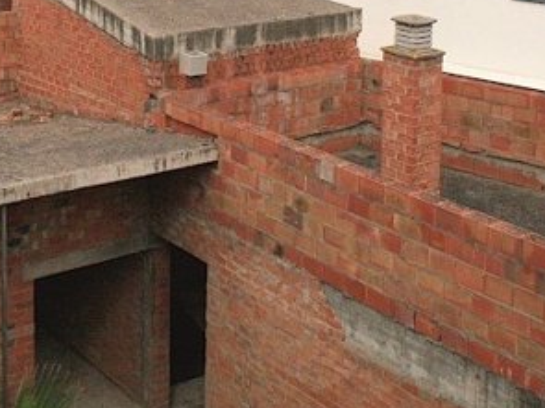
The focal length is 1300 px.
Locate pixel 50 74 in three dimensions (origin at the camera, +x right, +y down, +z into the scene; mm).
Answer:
(-2346, -1367, 13606)

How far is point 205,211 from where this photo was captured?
11.9 meters

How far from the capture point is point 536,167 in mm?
13165

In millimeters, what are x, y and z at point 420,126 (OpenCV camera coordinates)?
(1323, -699, 11745)

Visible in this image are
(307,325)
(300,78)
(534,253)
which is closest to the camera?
(534,253)

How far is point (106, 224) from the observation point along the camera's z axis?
1251 centimetres

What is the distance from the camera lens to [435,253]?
30.5ft

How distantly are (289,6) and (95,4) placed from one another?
7.82 feet

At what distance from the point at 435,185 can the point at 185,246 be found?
2389mm

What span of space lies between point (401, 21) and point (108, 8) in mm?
2967

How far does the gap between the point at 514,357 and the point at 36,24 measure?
279 inches

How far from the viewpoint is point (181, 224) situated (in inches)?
481

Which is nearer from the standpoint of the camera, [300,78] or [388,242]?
[388,242]

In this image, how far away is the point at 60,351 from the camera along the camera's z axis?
14.3 metres

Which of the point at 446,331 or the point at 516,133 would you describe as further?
the point at 516,133

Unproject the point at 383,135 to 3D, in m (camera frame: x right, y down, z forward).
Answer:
(1.02, -0.63, 12.01)

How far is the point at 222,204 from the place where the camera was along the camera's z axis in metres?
11.6

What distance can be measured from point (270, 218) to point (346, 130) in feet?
10.3

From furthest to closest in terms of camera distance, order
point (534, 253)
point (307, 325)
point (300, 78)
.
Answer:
point (300, 78) → point (307, 325) → point (534, 253)

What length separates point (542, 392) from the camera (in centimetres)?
864

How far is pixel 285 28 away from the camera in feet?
44.1

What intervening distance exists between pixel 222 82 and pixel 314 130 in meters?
1.41

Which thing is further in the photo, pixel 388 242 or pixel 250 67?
pixel 250 67
